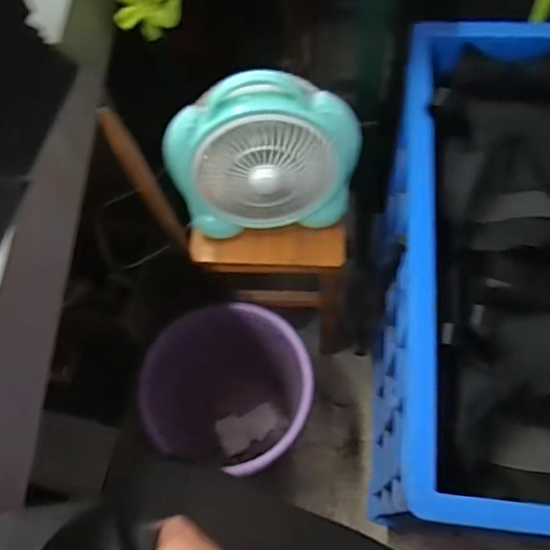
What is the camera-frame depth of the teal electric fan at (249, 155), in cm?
73.6
